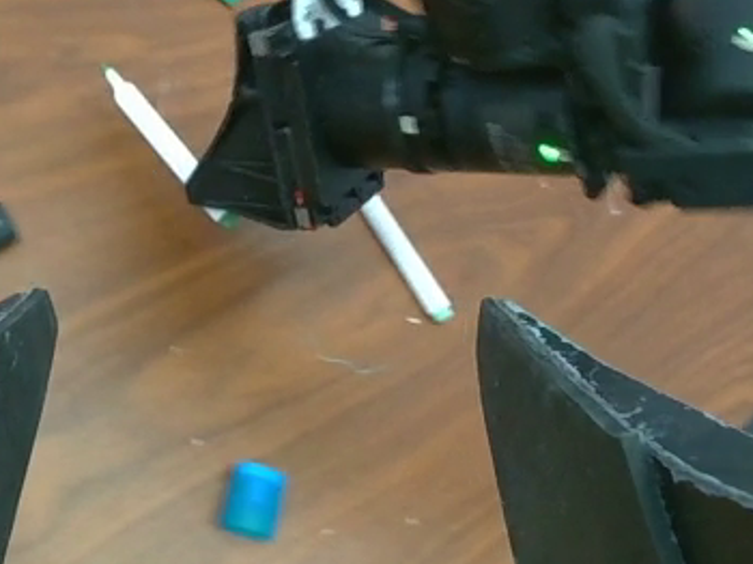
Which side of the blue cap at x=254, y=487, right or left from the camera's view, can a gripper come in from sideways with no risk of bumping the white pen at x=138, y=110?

right

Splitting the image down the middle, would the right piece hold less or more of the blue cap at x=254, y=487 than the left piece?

less

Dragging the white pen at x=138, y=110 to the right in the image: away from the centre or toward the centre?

toward the centre

